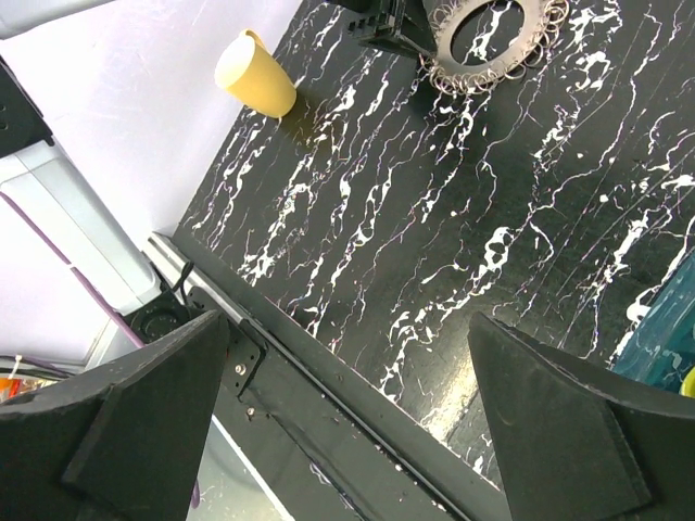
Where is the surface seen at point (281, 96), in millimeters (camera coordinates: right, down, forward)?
(-104, -252, 632)

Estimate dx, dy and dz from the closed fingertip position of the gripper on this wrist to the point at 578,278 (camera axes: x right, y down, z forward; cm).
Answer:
(19.2, -0.8, 20.6)

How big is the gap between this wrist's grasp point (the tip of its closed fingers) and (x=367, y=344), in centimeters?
31.3

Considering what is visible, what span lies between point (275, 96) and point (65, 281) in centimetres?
48.7

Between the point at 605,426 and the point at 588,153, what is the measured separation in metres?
0.377

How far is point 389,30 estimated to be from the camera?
0.446 metres

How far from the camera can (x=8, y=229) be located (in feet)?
2.118

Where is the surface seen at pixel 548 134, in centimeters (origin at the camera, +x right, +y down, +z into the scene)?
(19.0, -12.6, 40.6)

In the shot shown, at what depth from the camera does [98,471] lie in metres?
0.073

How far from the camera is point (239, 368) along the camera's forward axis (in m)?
0.534

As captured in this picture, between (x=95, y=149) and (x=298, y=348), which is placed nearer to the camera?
(x=298, y=348)

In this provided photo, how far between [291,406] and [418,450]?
16.1 cm

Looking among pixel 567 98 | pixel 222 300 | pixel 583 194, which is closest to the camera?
pixel 583 194

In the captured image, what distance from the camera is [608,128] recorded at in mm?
376

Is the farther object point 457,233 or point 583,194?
point 457,233

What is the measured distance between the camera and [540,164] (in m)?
0.403

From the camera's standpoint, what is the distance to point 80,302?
2.506 ft

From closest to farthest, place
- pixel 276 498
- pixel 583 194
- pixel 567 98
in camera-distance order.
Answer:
pixel 583 194
pixel 567 98
pixel 276 498

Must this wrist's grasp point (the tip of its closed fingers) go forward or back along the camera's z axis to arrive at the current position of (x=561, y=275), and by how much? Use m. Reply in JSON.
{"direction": "forward", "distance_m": 0.214}

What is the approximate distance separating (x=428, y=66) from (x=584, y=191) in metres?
0.258

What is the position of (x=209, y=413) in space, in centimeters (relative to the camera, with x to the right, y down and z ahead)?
(-4.4, 4.5, 12.9)

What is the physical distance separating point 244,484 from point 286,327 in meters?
0.188

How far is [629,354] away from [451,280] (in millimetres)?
183

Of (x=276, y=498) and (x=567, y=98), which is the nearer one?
(x=567, y=98)

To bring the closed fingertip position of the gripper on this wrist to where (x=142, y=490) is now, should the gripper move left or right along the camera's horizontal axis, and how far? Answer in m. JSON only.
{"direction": "left", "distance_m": 0.042}

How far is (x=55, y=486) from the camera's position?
63mm

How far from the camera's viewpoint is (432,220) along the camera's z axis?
45.3 centimetres
